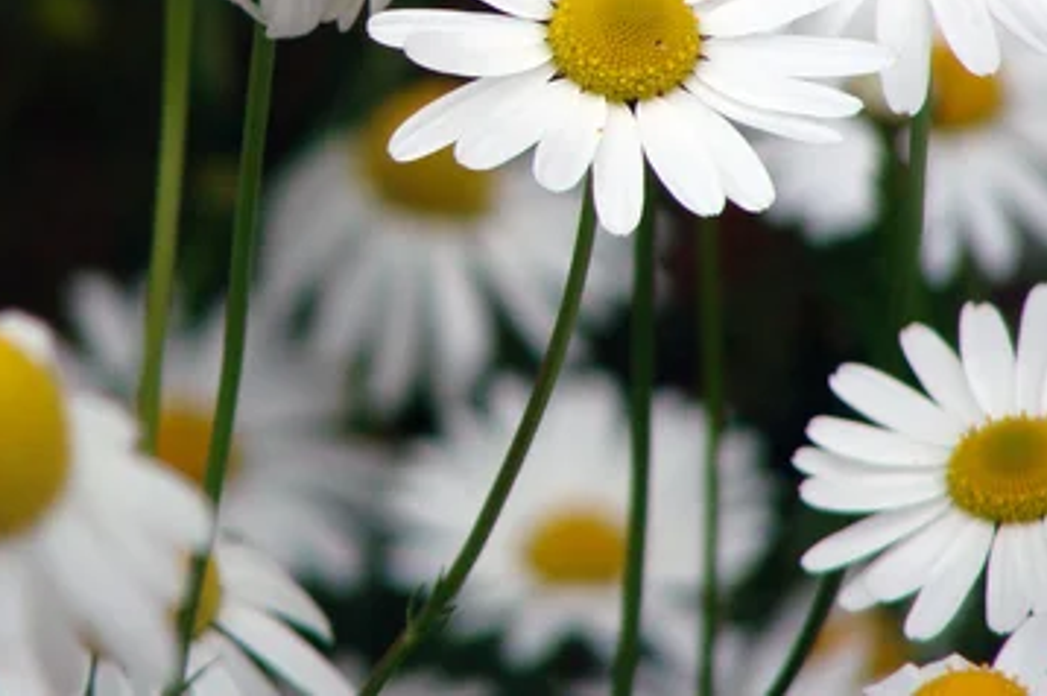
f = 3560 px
From the lens, the daisy flower at x=621, y=36 is about twenty-eight centimetres away.
